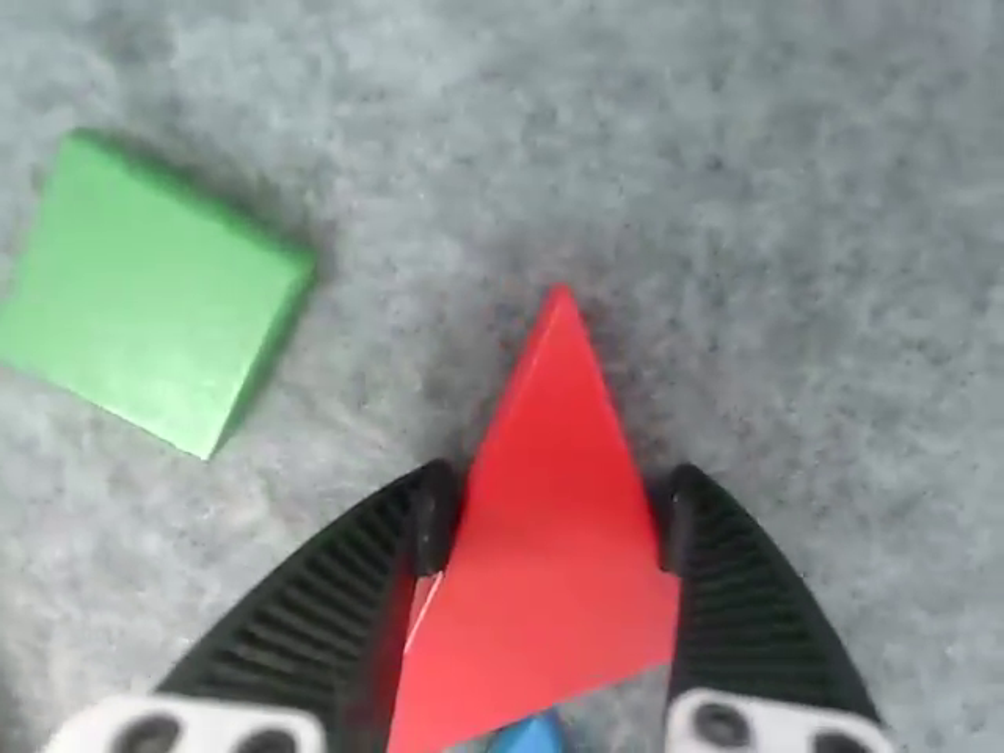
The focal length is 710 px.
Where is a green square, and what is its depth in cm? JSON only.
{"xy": [149, 295], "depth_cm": 10.1}
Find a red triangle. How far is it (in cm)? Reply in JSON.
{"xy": [549, 532], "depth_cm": 11.5}
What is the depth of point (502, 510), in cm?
11.3
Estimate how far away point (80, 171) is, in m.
0.095
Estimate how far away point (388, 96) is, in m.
0.101
